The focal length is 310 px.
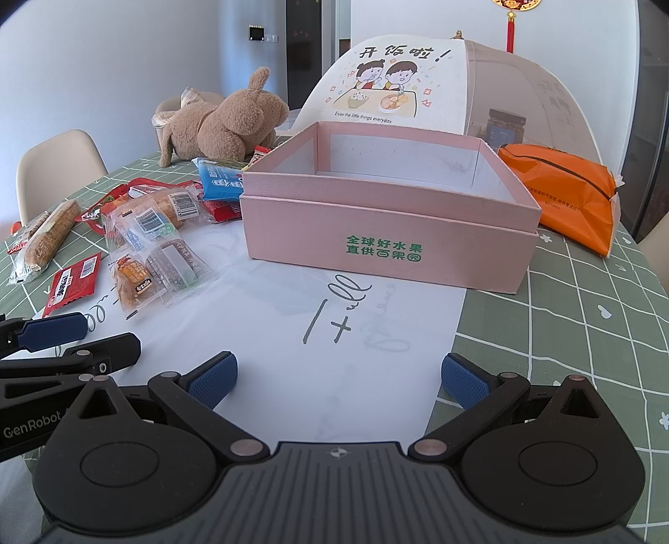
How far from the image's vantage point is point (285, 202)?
7.63 inches

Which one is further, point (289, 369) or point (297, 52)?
point (297, 52)

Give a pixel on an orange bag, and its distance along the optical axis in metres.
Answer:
[565,201], 0.253 metres

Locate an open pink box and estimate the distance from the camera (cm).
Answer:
(389,222), 18.7 cm

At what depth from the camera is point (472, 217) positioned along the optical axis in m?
0.17

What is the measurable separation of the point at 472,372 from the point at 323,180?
13.6cm

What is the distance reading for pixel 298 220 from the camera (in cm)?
20.0

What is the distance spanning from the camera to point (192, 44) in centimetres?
169.3

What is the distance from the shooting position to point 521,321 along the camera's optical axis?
7.02 inches

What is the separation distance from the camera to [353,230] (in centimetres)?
19.6

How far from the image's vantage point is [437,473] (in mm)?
48

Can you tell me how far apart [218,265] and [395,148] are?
0.805 ft

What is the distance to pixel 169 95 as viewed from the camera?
68.52 inches

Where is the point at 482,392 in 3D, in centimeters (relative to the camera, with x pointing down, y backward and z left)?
(3.7, -9.2, -4.9)

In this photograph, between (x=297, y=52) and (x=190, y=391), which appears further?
(x=297, y=52)

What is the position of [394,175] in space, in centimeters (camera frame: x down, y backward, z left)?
(-12.8, -36.0, -6.9)

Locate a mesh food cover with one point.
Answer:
(427, 80)

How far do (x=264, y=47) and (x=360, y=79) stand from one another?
9.341 ft

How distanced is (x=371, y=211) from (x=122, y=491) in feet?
0.59

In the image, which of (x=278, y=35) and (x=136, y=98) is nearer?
(x=136, y=98)

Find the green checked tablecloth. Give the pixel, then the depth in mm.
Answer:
(586, 335), 164 mm
